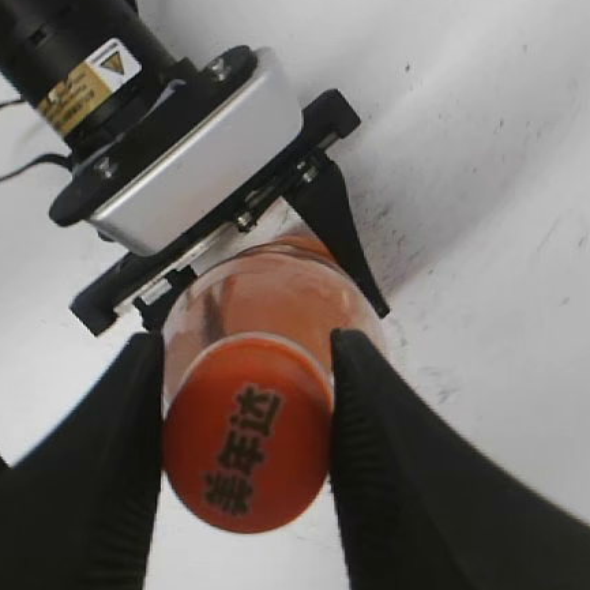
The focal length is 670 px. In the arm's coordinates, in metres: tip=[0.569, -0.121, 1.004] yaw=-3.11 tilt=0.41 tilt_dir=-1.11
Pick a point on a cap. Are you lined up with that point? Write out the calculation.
Cap: pixel (244, 453)
Spot straight below the gripper: (250, 389)
Offset right in the image ≈ 0.002 m
Offset up in the image ≈ -0.004 m
Image right, in the arm's axes = (cos(yaw), sin(yaw)) = (cos(-3.11), sin(-3.11)) = (-1.000, -0.032)
Image up, in the arm's axes = (-sin(yaw), cos(yaw)) = (0.032, -1.000)
Move = offset right * image right + offset up * image up = 0.002 * (-1.000, -0.032) + (-0.004) * (0.032, -1.000) = (-0.002, 0.004) m
Goal = tip + move = (0.569, -0.121) + (-0.002, 0.004) = (0.567, -0.117) m
Length of the move = sqrt((-0.002)^2 + 0.004^2) = 0.004 m
Lined up (within 0.02 m)? 0.004 < 0.02, so yes
